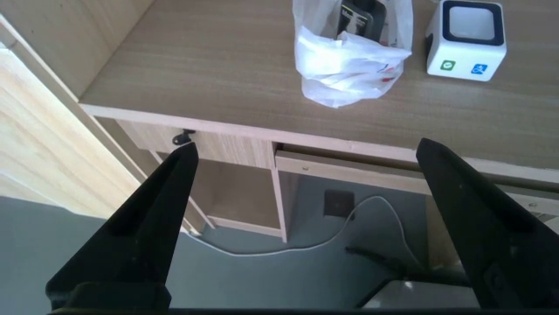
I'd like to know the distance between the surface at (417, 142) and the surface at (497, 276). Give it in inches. About 13.3 in apart.
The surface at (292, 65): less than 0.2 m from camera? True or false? false
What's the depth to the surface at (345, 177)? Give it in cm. It's about 52.7 cm away.
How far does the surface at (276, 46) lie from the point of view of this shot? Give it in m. 0.504 m.
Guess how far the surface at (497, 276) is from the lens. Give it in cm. The camera is 8.2 cm from the surface at (497, 276).
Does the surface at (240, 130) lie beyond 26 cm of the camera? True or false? true
